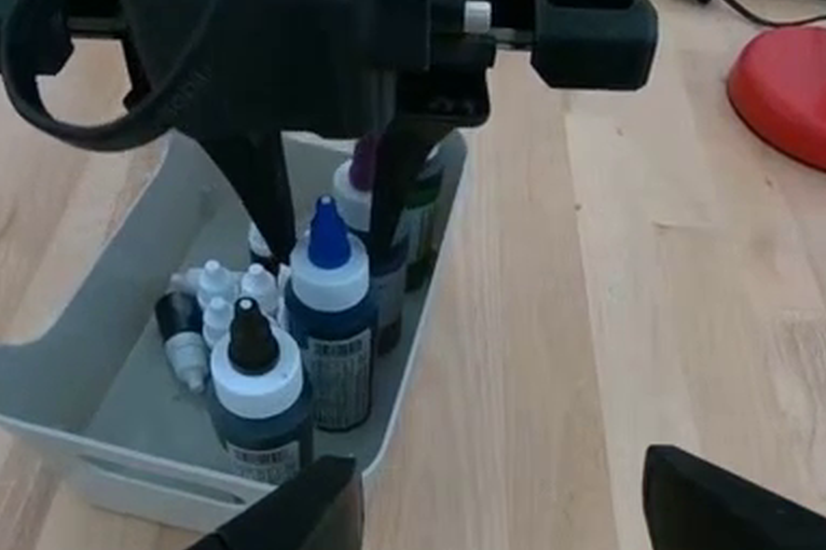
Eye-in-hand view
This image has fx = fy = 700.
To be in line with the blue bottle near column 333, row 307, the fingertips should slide 4.7 centimetres to the left.
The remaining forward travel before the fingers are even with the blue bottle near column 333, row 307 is 13.4 centimetres.
